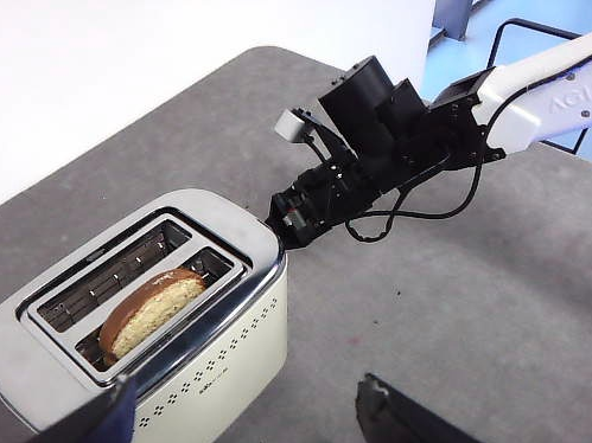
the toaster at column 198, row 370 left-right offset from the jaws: left 39mm
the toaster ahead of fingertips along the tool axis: 252mm
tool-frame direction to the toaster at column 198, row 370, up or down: down
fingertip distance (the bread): 296mm
